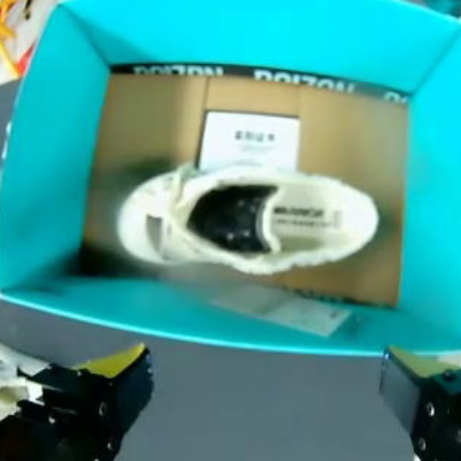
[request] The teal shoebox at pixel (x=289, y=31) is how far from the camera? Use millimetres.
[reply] I'd say 252 mm.
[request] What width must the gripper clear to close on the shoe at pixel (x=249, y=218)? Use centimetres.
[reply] 8.9 cm, roughly.
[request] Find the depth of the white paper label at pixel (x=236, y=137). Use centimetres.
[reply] Maybe 34.0 cm.
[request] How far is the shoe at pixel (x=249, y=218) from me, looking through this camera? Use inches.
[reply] Around 10.2 in.
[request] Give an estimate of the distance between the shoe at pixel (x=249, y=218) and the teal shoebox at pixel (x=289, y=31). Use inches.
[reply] roughly 7.3 in
